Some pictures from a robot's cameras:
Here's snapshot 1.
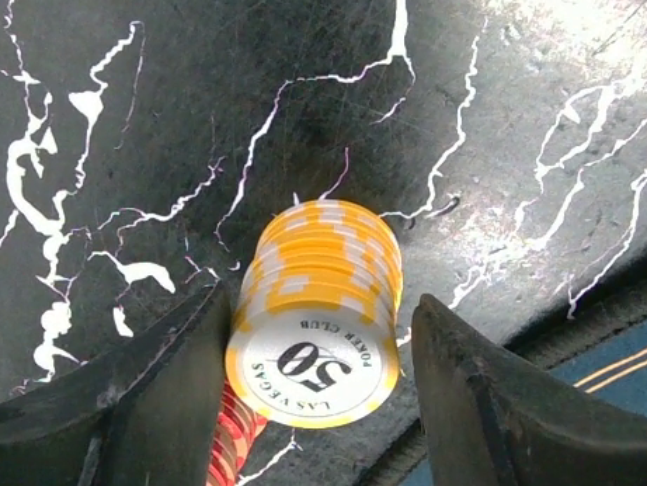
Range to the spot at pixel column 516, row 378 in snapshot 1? 9.1 cm
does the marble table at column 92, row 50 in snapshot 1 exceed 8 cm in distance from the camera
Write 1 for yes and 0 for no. 1
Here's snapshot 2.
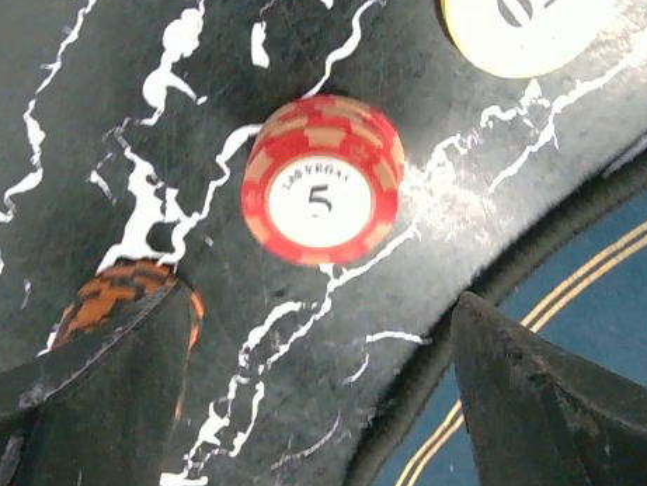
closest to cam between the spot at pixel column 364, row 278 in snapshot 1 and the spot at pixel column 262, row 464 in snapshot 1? the spot at pixel column 364, row 278 in snapshot 1
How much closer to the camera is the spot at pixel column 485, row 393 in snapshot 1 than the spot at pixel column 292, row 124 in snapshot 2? 6.3 cm
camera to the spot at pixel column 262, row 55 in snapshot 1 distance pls 13.7 cm
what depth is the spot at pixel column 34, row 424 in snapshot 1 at 7.1 cm
